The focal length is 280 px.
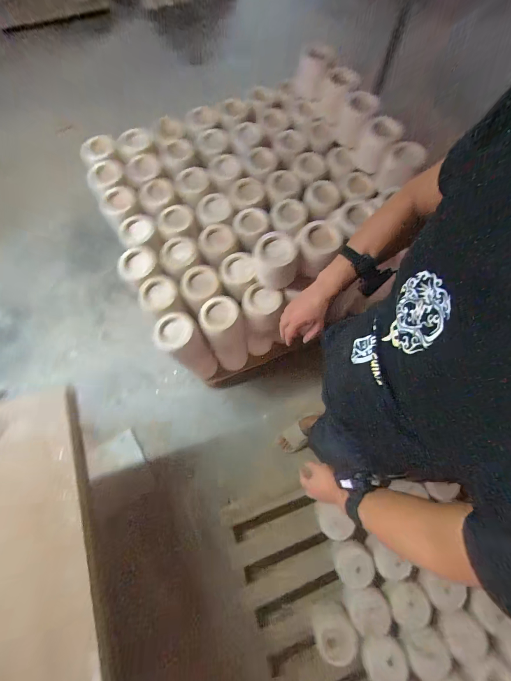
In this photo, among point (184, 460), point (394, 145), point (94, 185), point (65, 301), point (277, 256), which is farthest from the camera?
point (65, 301)

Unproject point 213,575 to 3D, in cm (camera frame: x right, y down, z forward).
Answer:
(-15.4, 86.4, 103.6)

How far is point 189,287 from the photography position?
0.893 m

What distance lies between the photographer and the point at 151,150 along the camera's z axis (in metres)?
0.961

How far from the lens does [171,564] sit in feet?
3.435

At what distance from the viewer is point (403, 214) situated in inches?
18.41

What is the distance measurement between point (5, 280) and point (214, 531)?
1538mm

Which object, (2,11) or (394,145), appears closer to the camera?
(394,145)

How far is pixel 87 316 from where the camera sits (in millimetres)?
1440

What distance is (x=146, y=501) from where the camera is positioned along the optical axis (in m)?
1.147

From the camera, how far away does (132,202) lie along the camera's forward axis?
38.69 inches

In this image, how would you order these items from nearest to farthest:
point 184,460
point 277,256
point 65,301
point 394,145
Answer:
point 277,256, point 394,145, point 184,460, point 65,301

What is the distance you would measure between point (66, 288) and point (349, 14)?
153.2cm

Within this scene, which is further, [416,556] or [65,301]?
[65,301]

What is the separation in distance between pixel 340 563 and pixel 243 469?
0.483m

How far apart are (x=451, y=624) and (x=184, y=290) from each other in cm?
136.0

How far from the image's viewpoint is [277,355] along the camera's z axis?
4.266 feet

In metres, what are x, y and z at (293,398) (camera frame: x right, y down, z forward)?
(0.176, 0.264, 1.287)

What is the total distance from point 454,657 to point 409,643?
12.9cm

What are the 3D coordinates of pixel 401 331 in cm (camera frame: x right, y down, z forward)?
(16.6, -1.0, 32.1)

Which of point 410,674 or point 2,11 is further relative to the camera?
point 2,11

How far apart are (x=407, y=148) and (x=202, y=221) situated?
70.1 cm

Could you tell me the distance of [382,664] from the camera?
87.6 centimetres
